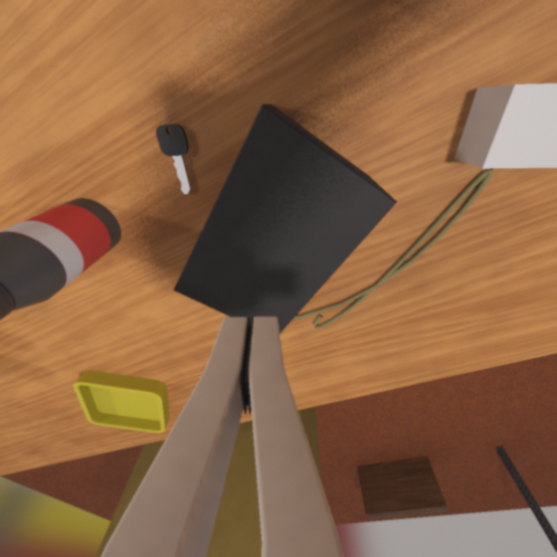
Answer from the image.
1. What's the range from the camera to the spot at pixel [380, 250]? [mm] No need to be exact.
207
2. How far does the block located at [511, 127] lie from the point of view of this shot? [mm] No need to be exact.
133
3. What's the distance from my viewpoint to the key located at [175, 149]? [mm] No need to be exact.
170
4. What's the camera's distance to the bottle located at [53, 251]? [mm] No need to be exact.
150
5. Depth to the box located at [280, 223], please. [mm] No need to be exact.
136
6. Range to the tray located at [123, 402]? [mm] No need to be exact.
343
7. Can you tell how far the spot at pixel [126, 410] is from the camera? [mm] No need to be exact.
354
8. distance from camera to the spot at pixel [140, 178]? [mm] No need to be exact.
184
